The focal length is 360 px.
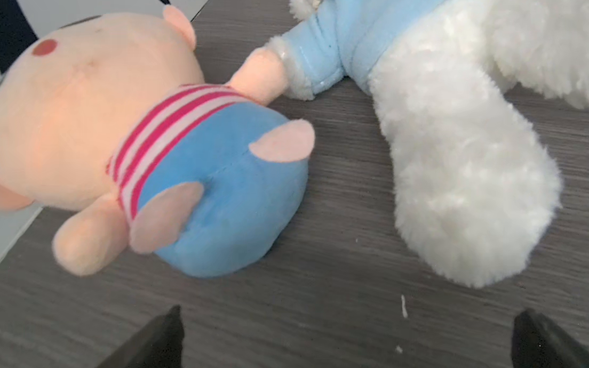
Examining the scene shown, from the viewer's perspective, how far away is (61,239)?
16.0 centimetres

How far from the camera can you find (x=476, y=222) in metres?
0.123

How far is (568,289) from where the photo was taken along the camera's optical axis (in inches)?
6.45

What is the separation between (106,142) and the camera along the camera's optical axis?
0.179 meters

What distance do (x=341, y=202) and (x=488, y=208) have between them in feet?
0.330

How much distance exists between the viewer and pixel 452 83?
0.508 feet

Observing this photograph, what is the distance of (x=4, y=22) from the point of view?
28.1 centimetres

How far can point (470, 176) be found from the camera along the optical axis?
0.408 ft

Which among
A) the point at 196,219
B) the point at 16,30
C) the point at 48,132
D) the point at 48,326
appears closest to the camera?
the point at 196,219

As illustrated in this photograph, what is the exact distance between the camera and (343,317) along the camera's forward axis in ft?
0.598

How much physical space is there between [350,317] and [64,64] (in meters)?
0.174

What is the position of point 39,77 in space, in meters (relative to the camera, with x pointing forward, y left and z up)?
(0.175, 0.115, 0.047)

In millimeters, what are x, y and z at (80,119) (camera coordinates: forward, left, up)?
(175, 96, 29)

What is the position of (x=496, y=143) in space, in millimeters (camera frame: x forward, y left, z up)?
(126, -76, 14)

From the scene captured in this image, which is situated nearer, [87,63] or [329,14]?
[87,63]

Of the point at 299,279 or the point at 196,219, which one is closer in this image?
the point at 196,219

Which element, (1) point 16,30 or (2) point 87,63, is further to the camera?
(1) point 16,30

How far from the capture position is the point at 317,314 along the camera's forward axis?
18.6cm

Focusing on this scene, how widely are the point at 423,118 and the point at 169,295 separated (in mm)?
160

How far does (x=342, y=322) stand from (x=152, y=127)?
0.124 metres

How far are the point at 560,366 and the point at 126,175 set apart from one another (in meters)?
0.167

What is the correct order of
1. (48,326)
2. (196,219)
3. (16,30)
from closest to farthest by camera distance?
(196,219)
(48,326)
(16,30)

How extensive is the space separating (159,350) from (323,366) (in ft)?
0.322
